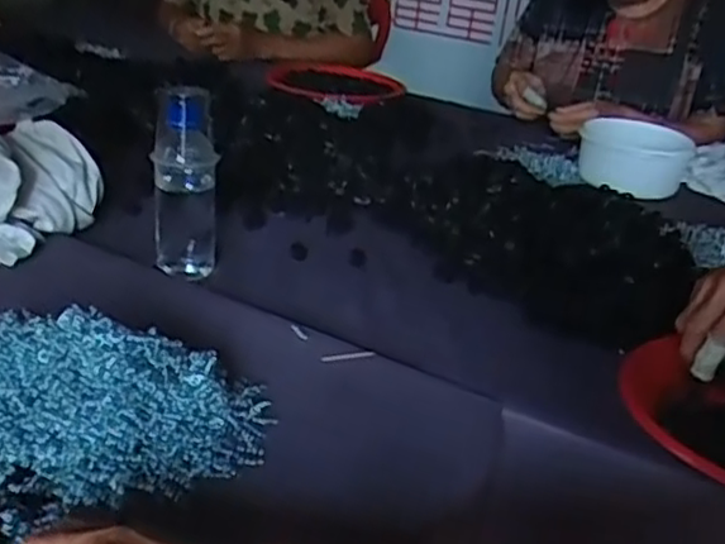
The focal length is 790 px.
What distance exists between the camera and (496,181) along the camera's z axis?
102.5 centimetres

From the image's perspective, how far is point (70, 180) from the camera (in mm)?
826

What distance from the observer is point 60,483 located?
0.484 metres

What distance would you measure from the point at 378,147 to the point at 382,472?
2.182 feet

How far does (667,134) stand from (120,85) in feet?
2.830

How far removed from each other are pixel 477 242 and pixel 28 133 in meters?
0.519

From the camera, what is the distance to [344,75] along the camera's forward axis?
5.183 ft

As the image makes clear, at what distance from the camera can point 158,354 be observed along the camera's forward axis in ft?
1.806

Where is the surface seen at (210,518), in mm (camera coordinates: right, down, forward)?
(-93, 151, 486)

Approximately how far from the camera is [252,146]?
1.077 metres

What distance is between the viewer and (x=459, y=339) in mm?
755

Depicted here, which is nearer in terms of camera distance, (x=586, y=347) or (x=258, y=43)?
(x=586, y=347)

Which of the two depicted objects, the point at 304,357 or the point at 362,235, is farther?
the point at 362,235

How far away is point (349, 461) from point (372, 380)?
8.2 cm

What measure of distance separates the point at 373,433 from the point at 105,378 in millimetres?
224

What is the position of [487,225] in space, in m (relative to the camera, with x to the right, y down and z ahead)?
(0.151, -0.056, 0.958)

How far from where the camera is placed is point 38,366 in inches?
20.34

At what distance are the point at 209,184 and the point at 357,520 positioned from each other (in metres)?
0.392

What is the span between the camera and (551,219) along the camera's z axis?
0.965 metres

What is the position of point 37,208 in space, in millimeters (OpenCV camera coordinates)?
(-331, -65, 800)

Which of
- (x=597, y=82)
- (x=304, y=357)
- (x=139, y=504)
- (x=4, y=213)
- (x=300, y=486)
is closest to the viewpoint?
(x=139, y=504)

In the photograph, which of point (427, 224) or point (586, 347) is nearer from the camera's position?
point (586, 347)

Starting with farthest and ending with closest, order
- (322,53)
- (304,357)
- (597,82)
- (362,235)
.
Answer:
(322,53) > (597,82) > (362,235) > (304,357)
